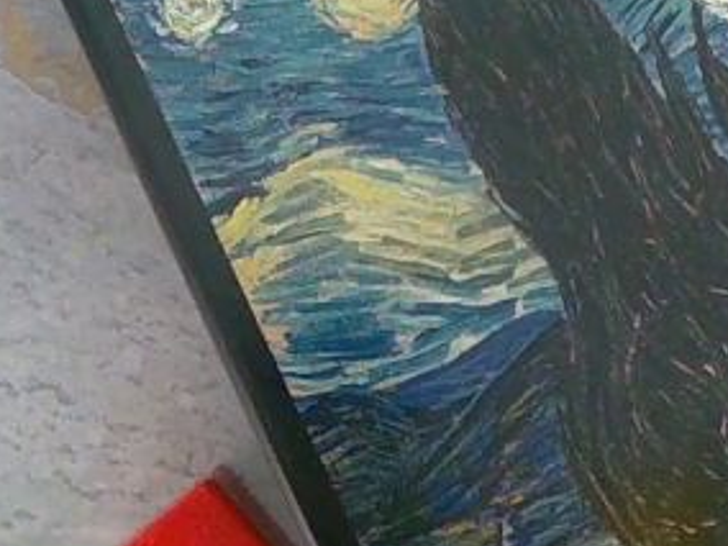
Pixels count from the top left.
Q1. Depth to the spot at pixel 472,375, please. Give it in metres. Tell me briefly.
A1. The camera sees the spot at pixel 472,375 at a depth of 0.124 metres.

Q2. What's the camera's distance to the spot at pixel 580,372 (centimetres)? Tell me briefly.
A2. In this image, the depth of the spot at pixel 580,372 is roughly 12.5 centimetres.

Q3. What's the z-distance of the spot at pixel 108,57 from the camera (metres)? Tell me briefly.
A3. Looking through the camera, the spot at pixel 108,57 is about 0.124 metres away.

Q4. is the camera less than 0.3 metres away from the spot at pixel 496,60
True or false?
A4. true

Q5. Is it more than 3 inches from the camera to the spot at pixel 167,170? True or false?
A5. true

